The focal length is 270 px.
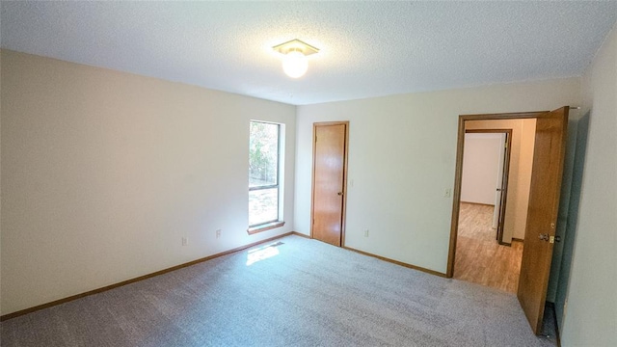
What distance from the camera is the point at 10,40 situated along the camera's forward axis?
2.05m

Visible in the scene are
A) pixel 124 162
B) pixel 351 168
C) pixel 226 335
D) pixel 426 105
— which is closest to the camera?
pixel 226 335

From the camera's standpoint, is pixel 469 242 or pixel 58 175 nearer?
pixel 58 175

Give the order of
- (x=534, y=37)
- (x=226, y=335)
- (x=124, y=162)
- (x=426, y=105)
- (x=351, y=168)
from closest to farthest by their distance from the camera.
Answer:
(x=534, y=37) → (x=226, y=335) → (x=124, y=162) → (x=426, y=105) → (x=351, y=168)

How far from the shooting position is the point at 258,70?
272 centimetres

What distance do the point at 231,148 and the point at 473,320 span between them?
350 cm

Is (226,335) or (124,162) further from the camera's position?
(124,162)

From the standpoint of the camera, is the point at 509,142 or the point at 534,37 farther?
the point at 509,142

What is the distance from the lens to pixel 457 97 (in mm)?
3287

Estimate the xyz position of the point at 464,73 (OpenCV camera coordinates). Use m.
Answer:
(1.53, -0.98, 2.67)

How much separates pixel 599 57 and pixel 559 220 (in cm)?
146

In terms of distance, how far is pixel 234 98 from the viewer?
3922 mm

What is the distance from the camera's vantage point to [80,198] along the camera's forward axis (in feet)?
8.82

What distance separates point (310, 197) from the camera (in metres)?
4.84

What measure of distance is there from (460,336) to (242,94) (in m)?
3.81

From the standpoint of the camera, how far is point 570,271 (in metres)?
2.25

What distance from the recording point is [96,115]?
107 inches

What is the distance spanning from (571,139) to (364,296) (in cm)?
250

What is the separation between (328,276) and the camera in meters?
3.39

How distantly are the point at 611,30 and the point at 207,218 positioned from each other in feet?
13.6

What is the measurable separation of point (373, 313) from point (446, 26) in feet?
8.05

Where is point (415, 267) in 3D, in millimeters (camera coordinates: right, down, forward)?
(1460, 1276, 3678)

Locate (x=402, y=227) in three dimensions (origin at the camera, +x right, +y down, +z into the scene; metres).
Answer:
(1.31, 0.76, 3.78)
